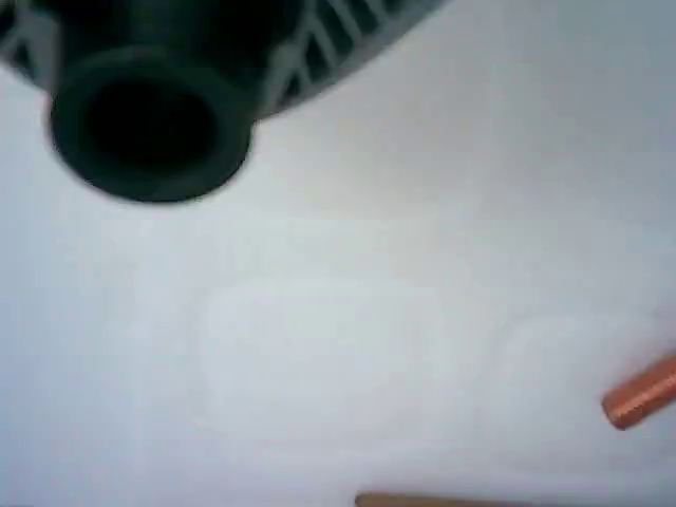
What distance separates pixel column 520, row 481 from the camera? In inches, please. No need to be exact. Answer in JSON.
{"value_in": 7}
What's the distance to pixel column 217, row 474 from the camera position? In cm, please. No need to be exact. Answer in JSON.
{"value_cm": 17}
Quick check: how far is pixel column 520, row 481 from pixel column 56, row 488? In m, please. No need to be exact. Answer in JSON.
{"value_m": 0.16}
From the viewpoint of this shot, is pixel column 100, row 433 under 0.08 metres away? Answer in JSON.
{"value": false}
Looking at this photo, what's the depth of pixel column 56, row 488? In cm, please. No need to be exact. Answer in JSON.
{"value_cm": 17}
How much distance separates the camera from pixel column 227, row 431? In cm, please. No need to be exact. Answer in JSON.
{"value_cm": 17}
